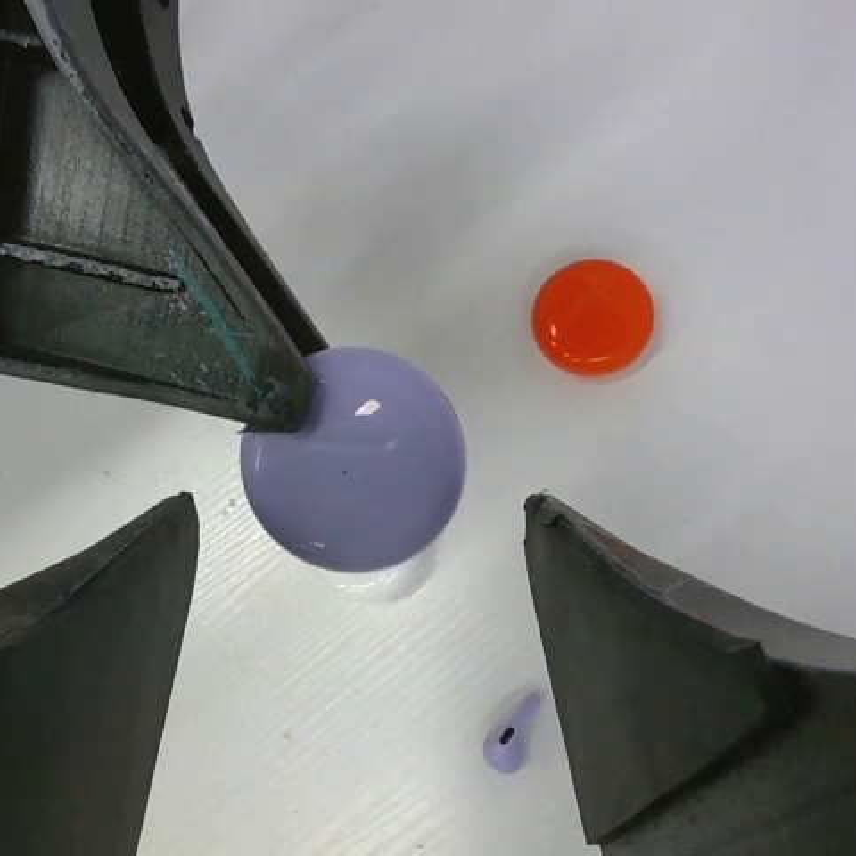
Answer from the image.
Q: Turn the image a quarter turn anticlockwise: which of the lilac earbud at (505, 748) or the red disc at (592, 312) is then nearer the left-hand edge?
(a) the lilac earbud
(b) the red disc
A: (b) the red disc
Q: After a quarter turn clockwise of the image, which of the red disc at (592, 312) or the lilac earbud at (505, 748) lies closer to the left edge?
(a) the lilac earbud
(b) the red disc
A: (a) the lilac earbud
